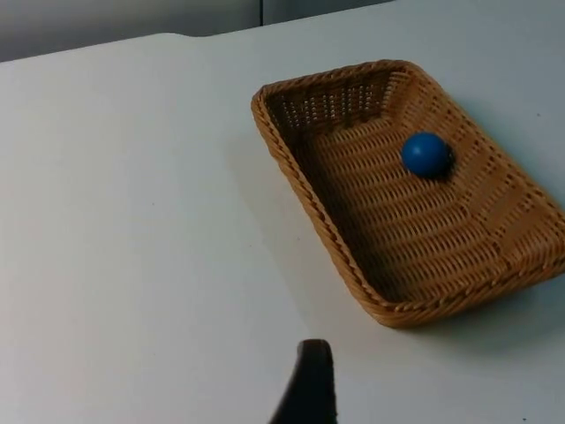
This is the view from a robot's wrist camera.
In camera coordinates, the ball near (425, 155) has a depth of 53cm.
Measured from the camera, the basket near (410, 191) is 54cm away.
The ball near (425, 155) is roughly 5cm across.
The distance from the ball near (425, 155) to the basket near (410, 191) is 4cm.
